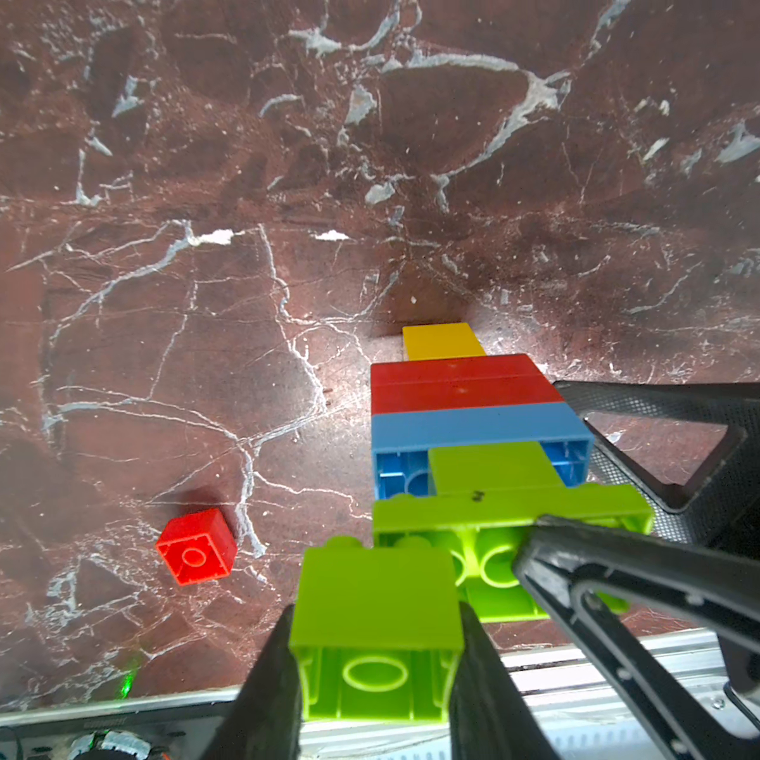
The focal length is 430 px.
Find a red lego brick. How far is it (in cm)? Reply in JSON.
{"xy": [197, 547], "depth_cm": 24.0}
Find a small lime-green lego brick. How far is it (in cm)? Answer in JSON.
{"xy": [375, 637], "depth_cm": 7.7}
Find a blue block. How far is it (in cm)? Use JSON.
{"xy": [408, 434], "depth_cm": 12.8}
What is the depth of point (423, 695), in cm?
8.9
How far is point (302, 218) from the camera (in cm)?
19.1
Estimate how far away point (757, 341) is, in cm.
22.0
